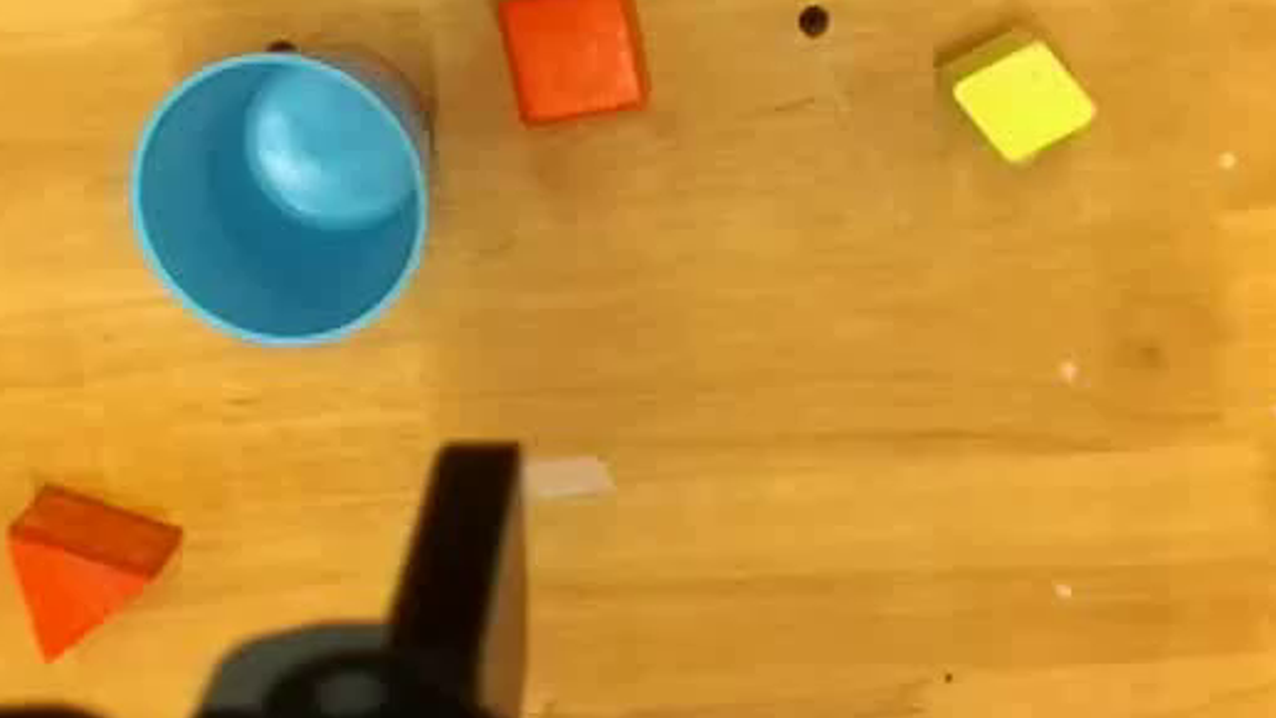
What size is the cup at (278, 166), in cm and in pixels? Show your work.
Actual size ~ 8.7 cm
Opposite edges: (278, 50), (278, 344)
Size in pixels = 344 - 50 = 294 px
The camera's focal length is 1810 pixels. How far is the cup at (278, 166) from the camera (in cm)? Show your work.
Distance = focal length * actual size / size in pixels = 1810 * 8.7 / 294 = 53.6 cm
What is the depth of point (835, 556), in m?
0.581
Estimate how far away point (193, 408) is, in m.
0.571
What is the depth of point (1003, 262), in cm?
55.0
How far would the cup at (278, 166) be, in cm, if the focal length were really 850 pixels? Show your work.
Distance = focal length * actual size / size in pixels = 850 * 8.7 / 294 = 25.2 cm
